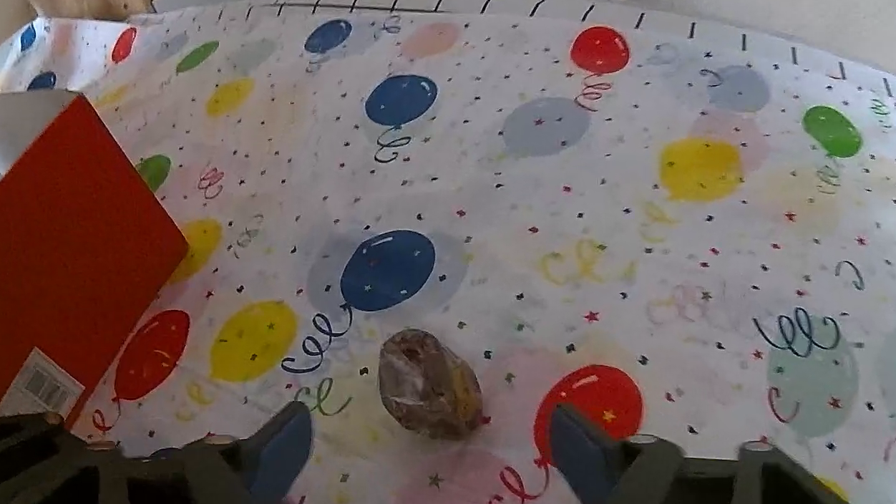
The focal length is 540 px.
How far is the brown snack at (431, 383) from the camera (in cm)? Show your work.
Physical size ≈ 2.8 cm
Edge pixels: (396, 419), (458, 357)
Size in pixels = √((458 − 396)² + (419 − 357)²) = 88 px
Depth = focal length × physical size / size in pixels = 540 × 2.8 / 88 = 17.2 cm
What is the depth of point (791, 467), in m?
0.07
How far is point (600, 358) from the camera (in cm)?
18.8
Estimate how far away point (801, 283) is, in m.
0.19
